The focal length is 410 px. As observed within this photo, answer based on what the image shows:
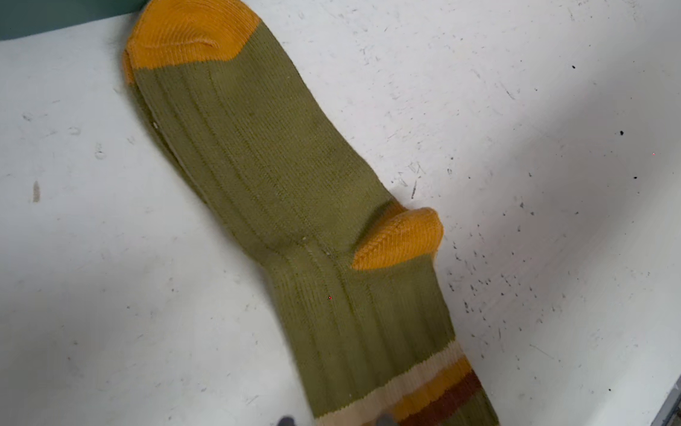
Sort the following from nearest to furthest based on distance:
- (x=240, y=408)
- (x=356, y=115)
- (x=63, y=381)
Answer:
(x=63, y=381) < (x=240, y=408) < (x=356, y=115)

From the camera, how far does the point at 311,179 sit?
210 millimetres

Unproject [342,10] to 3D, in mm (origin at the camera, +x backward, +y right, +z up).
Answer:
(-257, 1, 121)

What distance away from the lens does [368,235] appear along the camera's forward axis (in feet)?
0.71

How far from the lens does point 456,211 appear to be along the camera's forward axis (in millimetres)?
255

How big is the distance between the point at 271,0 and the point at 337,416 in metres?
0.21

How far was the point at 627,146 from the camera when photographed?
13.60 inches

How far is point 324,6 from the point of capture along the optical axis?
25.2cm

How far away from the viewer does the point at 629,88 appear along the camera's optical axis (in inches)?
14.51

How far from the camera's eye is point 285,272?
19.2cm

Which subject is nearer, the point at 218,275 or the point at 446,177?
the point at 218,275

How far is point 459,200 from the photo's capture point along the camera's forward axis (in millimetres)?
259

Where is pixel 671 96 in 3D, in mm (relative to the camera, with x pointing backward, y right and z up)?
(-395, 320, 106)

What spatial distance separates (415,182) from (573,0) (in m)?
0.26

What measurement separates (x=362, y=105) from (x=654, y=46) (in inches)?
13.90

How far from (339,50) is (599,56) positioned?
0.26 meters

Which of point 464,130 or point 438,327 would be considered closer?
point 438,327

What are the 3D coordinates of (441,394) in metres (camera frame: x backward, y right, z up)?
(-0.210, 0.051, -0.086)

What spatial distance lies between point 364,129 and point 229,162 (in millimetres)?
85

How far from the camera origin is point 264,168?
0.20 m

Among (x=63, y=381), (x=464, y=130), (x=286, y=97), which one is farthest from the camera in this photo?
(x=464, y=130)

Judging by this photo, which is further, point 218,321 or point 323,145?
point 323,145

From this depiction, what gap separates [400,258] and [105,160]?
0.15 metres
